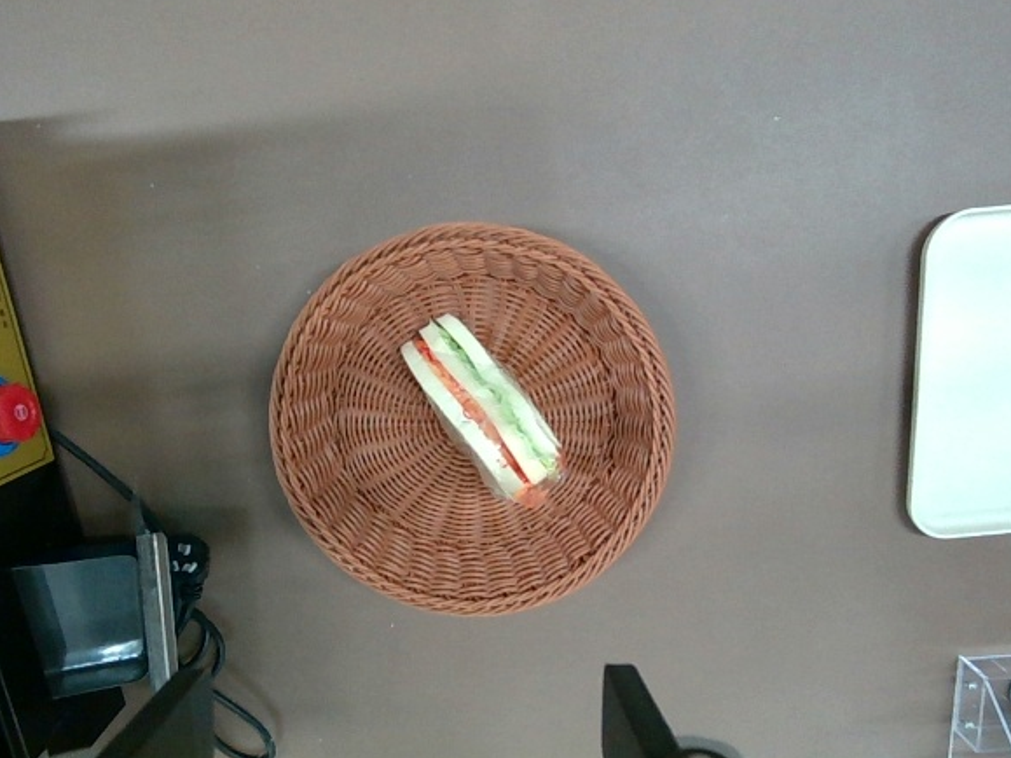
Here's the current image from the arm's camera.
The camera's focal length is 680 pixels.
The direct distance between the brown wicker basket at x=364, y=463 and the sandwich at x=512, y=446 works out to 6 in.
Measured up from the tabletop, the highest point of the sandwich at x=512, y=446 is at 5 in.
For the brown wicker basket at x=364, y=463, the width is 11 in.
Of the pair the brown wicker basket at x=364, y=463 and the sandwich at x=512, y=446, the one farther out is the brown wicker basket.
